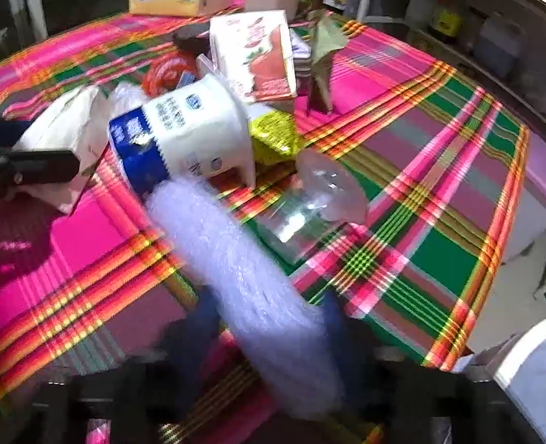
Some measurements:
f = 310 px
Looking at the surface at (98, 277) and the surface at (254, 214), what sits nearer the lens is the surface at (98, 277).
From the viewpoint, the surface at (479, 153) is farther than the surface at (420, 377) by approximately 6.5 inches.
Of the surface at (209, 84) and the surface at (331, 384), the more distant from the viewpoint is the surface at (209, 84).
The surface at (199, 399) is at a depth of 4.2 inches.
The surface at (199, 399) and the surface at (98, 277) are 2.9 inches apart.
